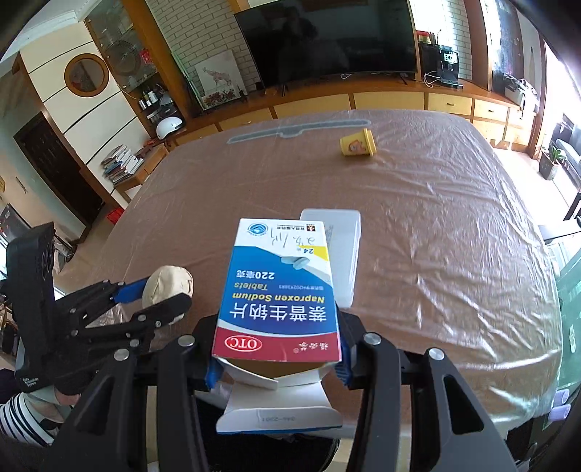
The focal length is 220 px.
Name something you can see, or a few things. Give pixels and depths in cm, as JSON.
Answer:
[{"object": "medicine box", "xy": [345, 247], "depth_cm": 17.1}]

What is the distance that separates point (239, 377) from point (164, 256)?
235 mm

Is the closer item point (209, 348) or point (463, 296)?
point (209, 348)

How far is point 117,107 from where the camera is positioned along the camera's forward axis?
1.388 m

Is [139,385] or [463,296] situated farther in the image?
[463,296]

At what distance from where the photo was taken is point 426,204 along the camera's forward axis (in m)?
0.196

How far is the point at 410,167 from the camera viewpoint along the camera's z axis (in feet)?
0.761

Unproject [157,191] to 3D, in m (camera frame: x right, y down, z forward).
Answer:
(-0.246, -0.106, 0.386)

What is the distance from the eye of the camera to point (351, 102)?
1280 millimetres

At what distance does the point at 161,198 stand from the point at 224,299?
35.1 centimetres

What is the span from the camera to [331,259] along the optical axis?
0.168 m

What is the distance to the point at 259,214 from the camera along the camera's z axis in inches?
10.02

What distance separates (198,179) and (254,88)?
1885 mm

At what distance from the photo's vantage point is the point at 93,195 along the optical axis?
221.6 cm

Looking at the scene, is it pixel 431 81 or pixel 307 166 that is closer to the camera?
pixel 307 166

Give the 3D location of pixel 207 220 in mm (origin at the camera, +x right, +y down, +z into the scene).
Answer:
(-95, -32, 277)

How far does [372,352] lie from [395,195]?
194 mm

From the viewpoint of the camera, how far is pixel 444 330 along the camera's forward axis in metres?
0.127
